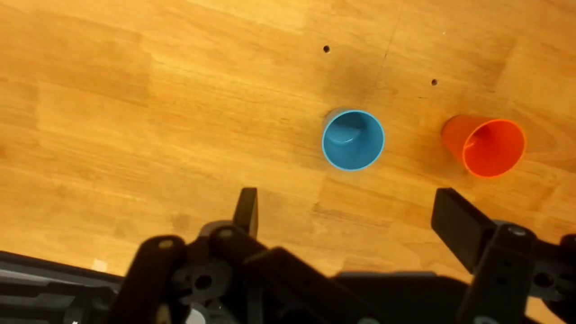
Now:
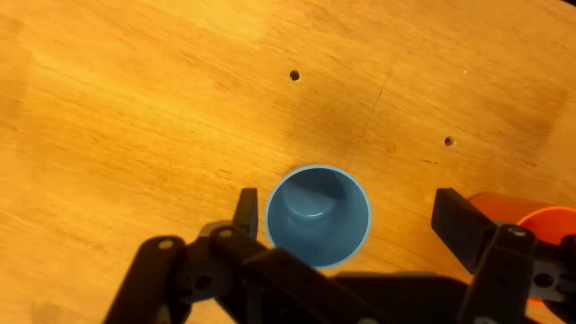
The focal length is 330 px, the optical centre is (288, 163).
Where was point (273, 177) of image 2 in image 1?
[318, 120]
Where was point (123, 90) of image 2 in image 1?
[213, 72]
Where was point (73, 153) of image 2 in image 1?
[185, 118]
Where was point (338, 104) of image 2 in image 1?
[357, 65]
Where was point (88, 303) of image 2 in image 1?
[207, 211]
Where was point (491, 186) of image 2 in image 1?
[464, 110]
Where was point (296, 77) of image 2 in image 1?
[327, 50]
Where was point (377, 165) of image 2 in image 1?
[386, 104]
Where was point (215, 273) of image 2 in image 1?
on the gripper
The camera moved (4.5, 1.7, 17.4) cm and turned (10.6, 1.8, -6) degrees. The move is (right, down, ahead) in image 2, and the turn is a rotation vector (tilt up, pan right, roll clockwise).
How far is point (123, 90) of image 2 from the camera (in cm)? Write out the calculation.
In image 1: (213, 72)
Lens distortion: small
Without the rotation = (213, 72) rotated by (-10.6, -1.8, 6) degrees = (211, 127)
Parallax in x = 211 - 123 = 88 px
Pixels from centre = 211 - 288 = -77 px
Depth = (focal length * move right - pixels from centre * move ahead) / parallax = (330 * 4.5 - (-77) * 17.4) / 88 = (1485 - (-1339.8)) / 88 = 2824.8 / 88 = 32.1 cm
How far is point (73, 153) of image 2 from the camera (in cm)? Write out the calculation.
In image 1: (185, 118)
Lens distortion: small
Without the rotation = (185, 118) rotated by (-10.6, -1.8, 6) degrees = (177, 168)
Parallax in x = 177 - 73 = 104 px
Pixels from centre = 177 - 288 = -111 px
Depth = (focal length * move right - pixels from centre * move ahead) / parallax = (330 * 4.5 - (-111) * 17.4) / 104 = (1485 - (-1931.4)) / 104 = 3416.4 / 104 = 32.9 cm
